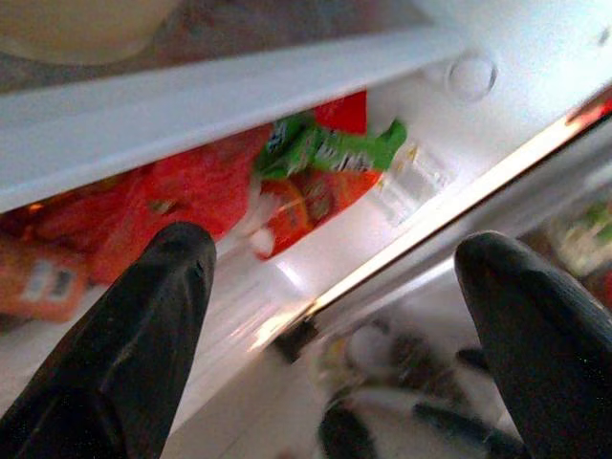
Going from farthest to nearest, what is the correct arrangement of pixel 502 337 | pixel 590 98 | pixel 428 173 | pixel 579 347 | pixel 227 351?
pixel 227 351 > pixel 428 173 > pixel 590 98 > pixel 502 337 > pixel 579 347

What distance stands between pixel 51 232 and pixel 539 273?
0.30 metres

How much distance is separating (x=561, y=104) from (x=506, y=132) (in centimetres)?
5.5

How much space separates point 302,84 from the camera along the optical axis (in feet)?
0.70

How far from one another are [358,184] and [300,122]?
15.5 cm

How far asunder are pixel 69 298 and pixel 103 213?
0.06 metres

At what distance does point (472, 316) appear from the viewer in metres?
0.10

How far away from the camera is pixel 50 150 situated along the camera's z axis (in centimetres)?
12.1

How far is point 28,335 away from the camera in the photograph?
267mm

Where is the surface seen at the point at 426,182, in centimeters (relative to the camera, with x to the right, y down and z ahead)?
(14.9, -5.8, 48.7)

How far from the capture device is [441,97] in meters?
0.42

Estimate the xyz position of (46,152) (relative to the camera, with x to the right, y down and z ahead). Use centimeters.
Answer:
(-8.1, -2.4, 12.0)

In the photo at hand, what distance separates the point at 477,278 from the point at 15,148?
0.441 ft

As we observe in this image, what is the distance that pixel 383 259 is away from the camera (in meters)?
0.59

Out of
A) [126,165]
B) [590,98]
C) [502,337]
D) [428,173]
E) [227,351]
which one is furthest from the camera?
[227,351]

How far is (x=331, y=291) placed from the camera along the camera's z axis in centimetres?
69.3

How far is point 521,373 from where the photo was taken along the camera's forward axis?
7.5 cm

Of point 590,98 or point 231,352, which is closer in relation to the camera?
point 590,98

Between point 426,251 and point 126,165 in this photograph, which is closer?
point 126,165

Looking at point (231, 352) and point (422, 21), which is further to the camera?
point (231, 352)

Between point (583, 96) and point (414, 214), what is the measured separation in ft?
0.74

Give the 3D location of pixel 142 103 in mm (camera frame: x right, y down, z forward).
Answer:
(-64, -48, 150)

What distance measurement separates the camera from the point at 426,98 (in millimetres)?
429
